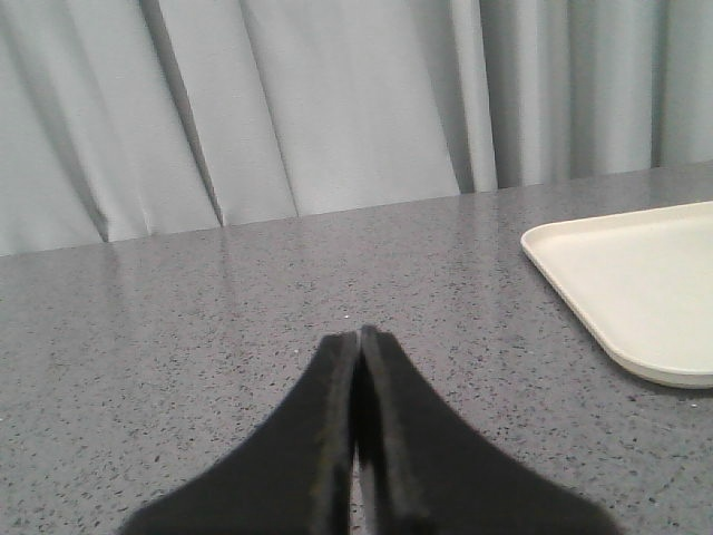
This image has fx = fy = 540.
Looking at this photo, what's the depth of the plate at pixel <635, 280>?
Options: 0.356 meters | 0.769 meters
0.356 meters

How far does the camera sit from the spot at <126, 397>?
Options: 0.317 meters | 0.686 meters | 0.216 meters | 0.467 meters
0.317 meters

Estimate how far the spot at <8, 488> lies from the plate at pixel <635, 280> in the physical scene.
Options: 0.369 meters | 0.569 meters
0.369 meters

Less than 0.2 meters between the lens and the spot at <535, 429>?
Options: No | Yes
No

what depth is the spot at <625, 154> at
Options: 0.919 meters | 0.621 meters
0.621 meters

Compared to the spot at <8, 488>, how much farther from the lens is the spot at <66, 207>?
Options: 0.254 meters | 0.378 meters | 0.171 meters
0.378 meters

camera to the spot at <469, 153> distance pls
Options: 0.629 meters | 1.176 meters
0.629 meters

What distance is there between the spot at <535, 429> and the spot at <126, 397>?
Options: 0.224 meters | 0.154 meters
0.224 meters

